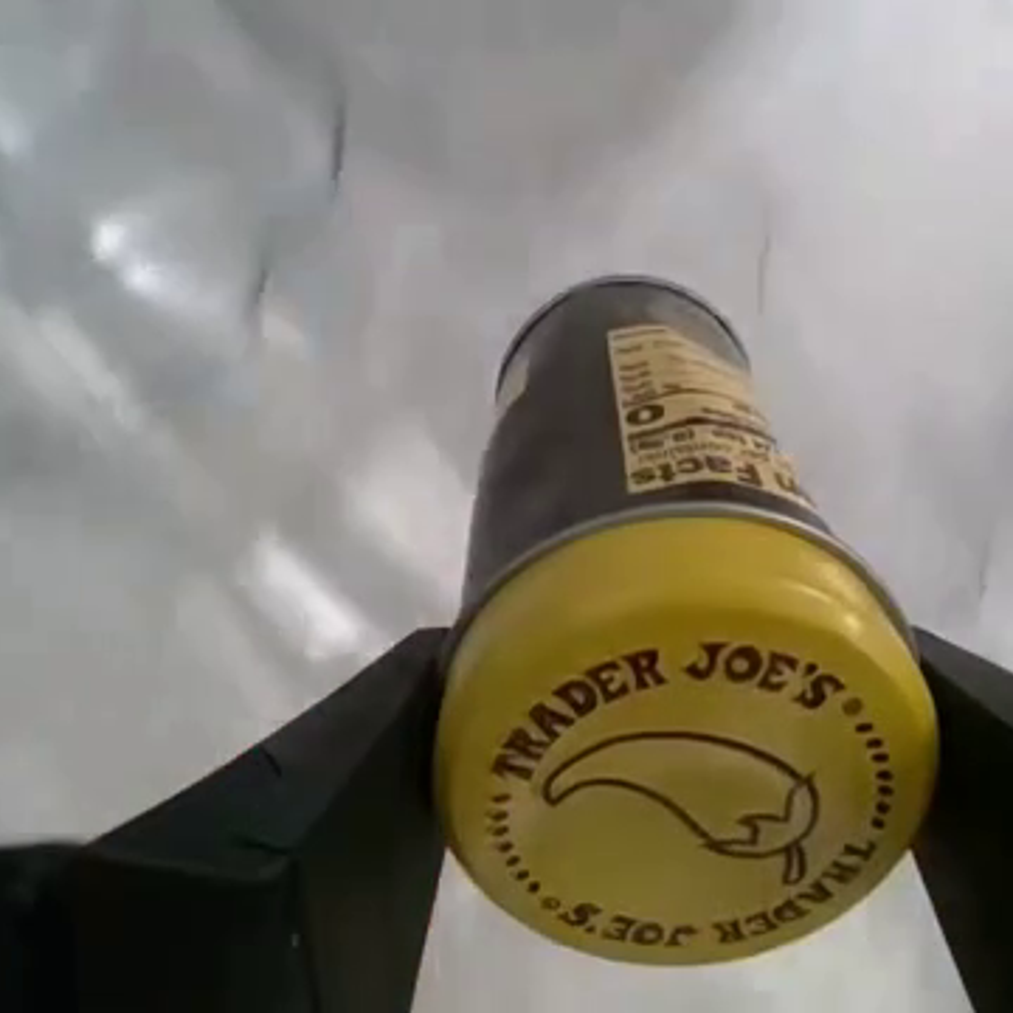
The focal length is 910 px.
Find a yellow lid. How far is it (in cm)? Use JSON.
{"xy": [690, 721], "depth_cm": 8.3}
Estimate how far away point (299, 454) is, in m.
0.355
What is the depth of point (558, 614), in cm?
8.0
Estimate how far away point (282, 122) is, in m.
0.378
